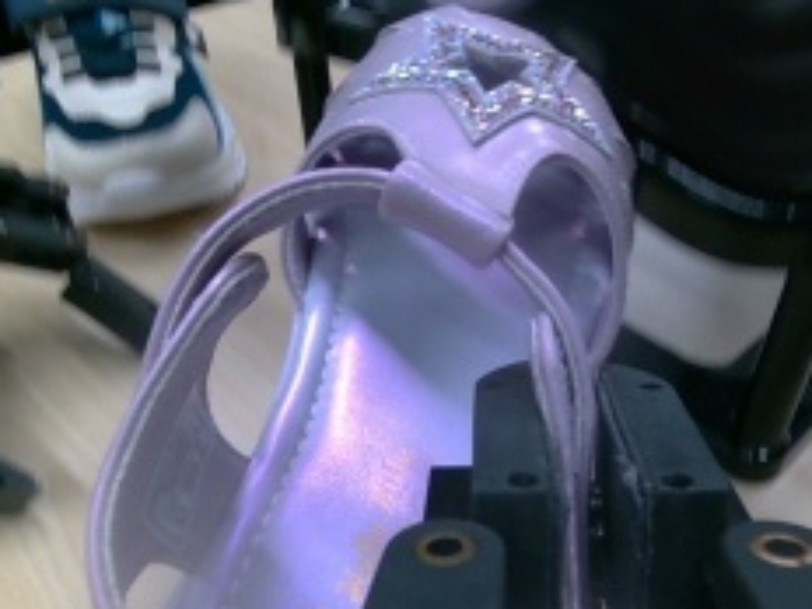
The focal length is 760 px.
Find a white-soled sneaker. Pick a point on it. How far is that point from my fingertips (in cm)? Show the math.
Where the fingertips would meet: at (558, 439), depth ≈ 11.2 cm
White-soled sneaker: at (148, 162), depth ≈ 33.3 cm
Ahead = object depth - fingertip depth = 33.3 - 11.2 = 22.1 cm
Right of the fingertips ≈ -16.3 cm
Down from the fingertips ≈ -10.5 cm
Straight-line distance = √(ahead² + right² + down²) = √(22.1² + (-16.3)² + (-10.5)²) = 29.4 cm
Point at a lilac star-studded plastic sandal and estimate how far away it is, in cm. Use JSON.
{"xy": [453, 211], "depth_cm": 9.8}
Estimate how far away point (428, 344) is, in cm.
14.4
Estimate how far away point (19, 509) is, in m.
0.24
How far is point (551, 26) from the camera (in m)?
0.25
